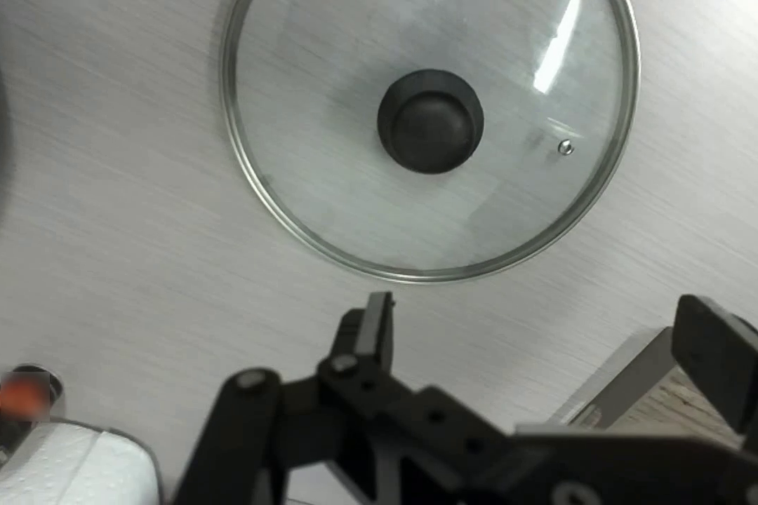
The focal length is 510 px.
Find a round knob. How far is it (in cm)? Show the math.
Location: (429, 111)
Edge pixels: (430, 69), (430, 173)
Apparent size = 173 - 69 = 104 px
Actual size ≈ 5.6 cm
Distance = focal length * actual size / apparent size = 510 * 5.6 / 104 = 27.5 cm
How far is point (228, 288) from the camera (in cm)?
38.3
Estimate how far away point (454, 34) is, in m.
0.298
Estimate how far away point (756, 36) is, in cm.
30.0
